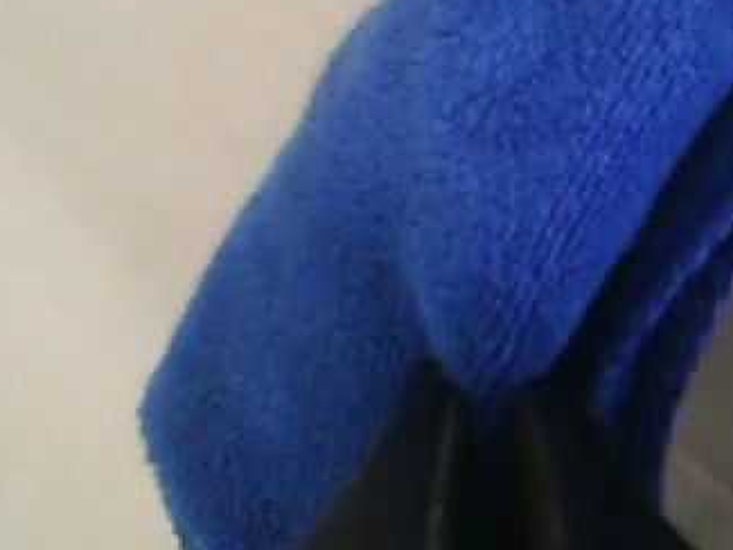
Give me the direct distance from the point at 463,411 to the point at 391,445. (Unit: cm)
1.0cm
the depth at the point at 391,445 (cm)?
9.8cm
How far is the point at 670,465 to the point at 10,289 (cm)?
18.9cm
